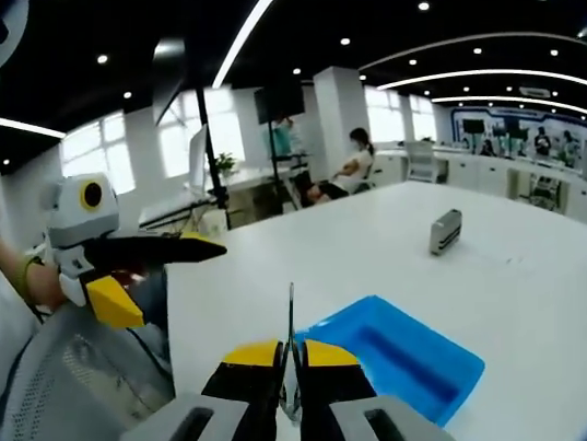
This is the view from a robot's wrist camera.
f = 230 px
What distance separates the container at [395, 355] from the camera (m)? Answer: That's 0.212m.
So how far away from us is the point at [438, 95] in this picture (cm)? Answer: 496.2cm.
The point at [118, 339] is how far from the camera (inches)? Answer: It's 7.4in away.
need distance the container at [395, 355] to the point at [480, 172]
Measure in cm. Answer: 256.9cm
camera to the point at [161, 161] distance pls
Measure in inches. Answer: The point at [161, 161] sits about 146.2in away.
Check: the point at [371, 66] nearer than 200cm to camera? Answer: Nope.
